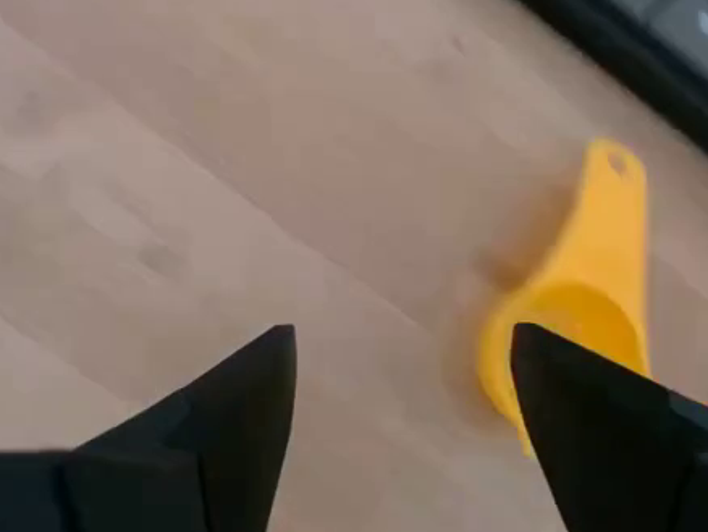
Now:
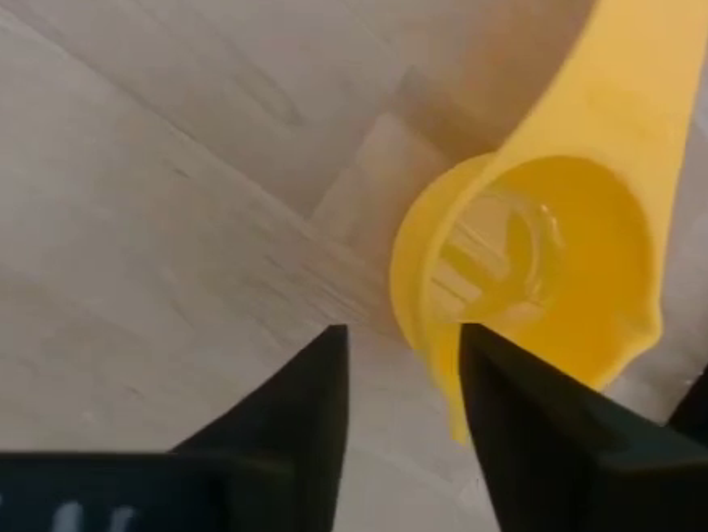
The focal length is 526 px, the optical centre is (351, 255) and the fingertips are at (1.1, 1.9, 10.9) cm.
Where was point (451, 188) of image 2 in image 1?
[505, 304]
